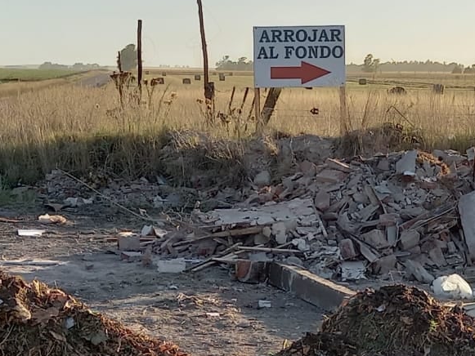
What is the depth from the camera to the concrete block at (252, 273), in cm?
845.3
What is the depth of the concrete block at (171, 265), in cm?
861.7
